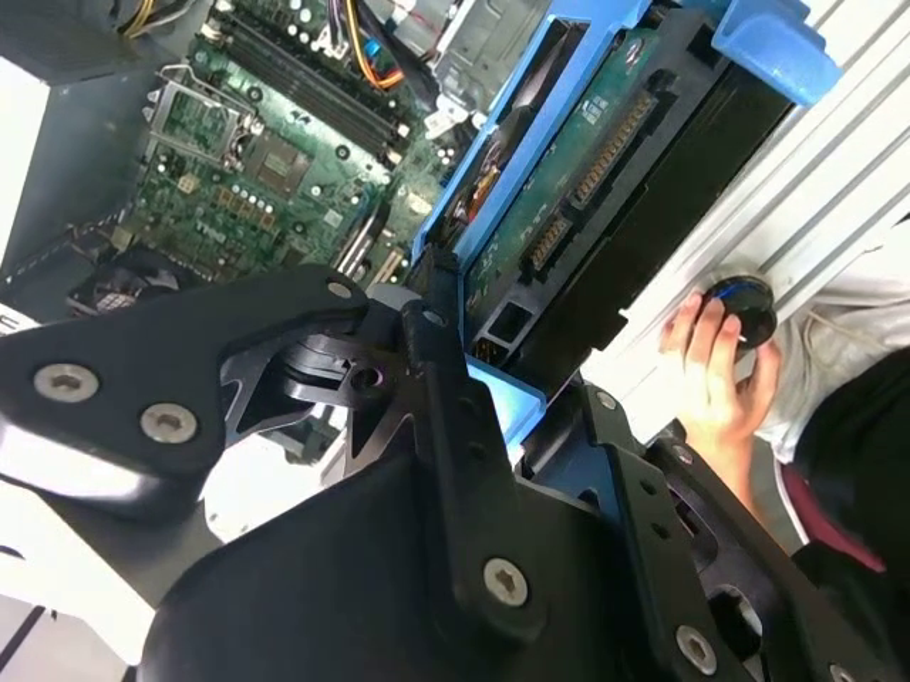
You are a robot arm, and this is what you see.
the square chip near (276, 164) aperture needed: 0.044 m
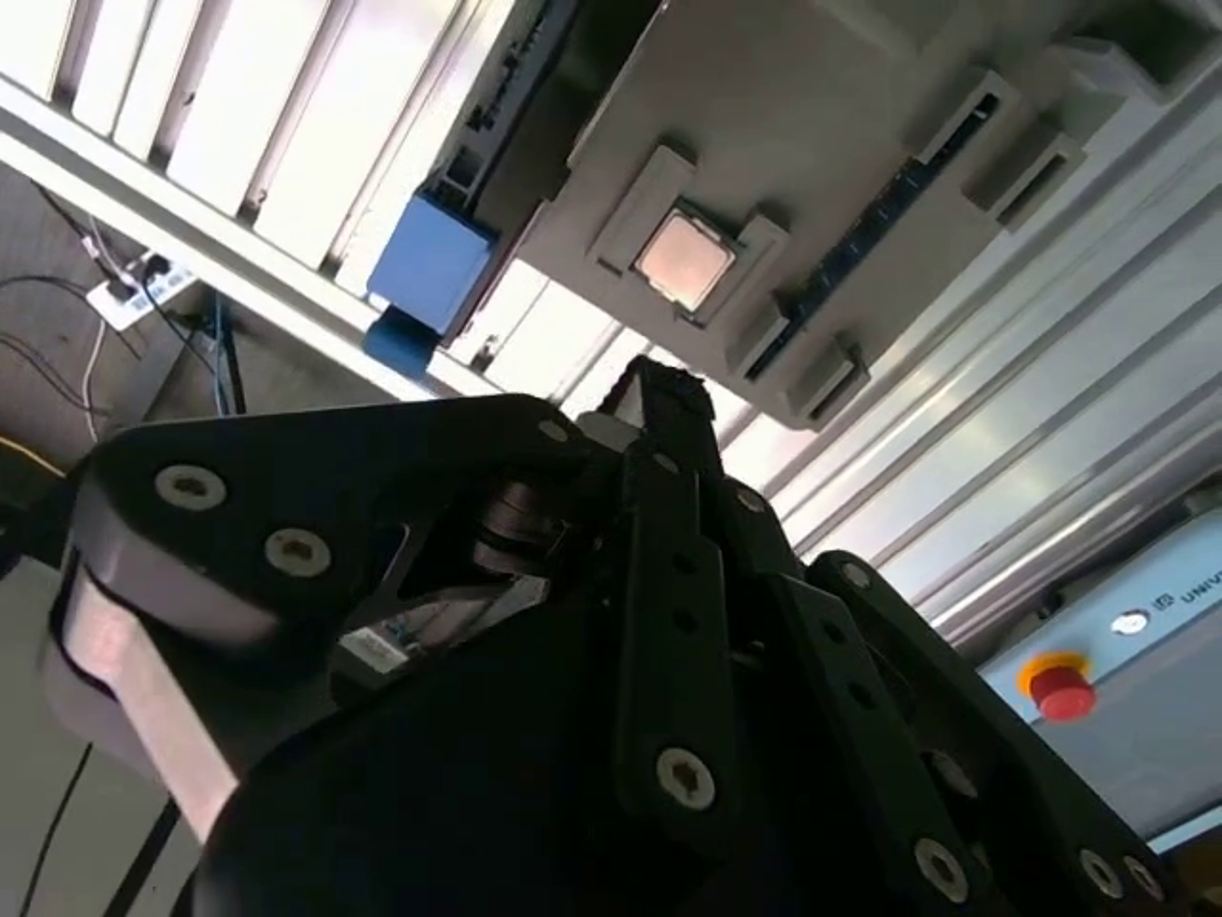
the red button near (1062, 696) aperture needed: 0.027 m
